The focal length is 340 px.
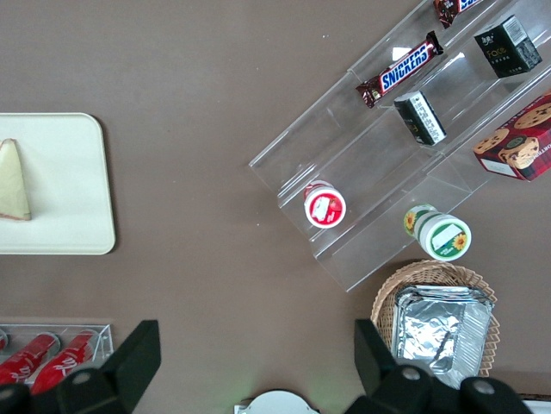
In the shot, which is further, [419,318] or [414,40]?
[419,318]

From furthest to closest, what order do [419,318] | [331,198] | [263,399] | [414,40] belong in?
[263,399] → [419,318] → [414,40] → [331,198]

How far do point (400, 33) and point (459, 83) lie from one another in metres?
0.124

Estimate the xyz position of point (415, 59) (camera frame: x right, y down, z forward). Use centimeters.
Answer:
(18.5, -20.0, 47.3)

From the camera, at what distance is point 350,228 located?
1.948ft

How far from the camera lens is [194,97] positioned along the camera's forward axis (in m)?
0.576

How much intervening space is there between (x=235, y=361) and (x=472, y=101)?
652 millimetres

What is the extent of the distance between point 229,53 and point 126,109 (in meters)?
0.199

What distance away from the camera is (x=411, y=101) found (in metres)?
0.415

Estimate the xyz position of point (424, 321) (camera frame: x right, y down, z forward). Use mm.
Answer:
(248, 201, 591)

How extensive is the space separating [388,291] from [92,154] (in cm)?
58.3

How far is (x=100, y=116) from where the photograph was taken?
589 millimetres

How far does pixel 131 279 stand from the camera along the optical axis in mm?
665

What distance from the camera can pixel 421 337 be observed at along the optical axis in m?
0.598

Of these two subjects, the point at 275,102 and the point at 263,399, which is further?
the point at 263,399

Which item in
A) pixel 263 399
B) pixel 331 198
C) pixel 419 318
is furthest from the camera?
pixel 263 399

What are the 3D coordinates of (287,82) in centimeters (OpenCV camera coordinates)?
(1.0, -20.2, 56.6)

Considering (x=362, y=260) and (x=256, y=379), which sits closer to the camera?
(x=362, y=260)

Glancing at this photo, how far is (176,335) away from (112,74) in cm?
50.1

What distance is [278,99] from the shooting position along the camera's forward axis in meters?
0.572

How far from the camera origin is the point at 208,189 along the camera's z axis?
61.5cm

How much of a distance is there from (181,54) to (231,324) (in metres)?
0.503

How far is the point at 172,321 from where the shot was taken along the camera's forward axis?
0.687 meters
